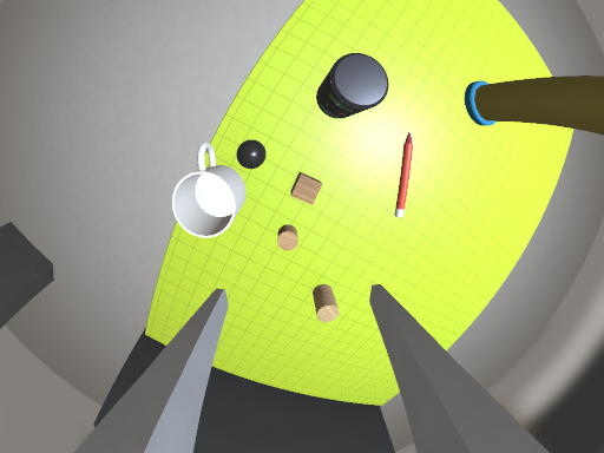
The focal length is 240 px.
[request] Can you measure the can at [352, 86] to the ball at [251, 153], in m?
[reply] approximately 0.16 m
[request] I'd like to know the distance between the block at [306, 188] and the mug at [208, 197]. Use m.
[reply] approximately 0.16 m
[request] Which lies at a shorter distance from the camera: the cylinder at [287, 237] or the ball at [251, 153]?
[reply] the ball
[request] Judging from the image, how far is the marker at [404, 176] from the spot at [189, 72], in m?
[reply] approximately 1.21 m
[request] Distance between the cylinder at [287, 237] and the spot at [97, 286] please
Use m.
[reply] approximately 1.91 m
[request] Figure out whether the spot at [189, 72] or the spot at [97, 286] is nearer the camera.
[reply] the spot at [189, 72]
